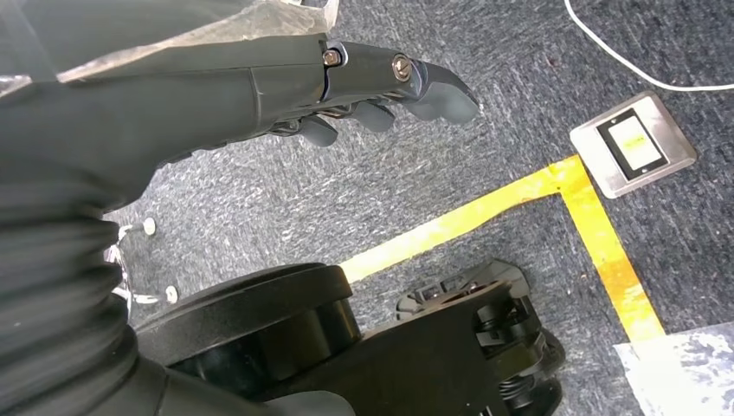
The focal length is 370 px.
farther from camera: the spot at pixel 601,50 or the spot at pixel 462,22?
I think the spot at pixel 462,22.

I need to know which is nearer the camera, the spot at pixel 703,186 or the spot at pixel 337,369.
Looks like the spot at pixel 337,369.

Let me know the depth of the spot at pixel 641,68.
Somewhere near 52.2 cm.

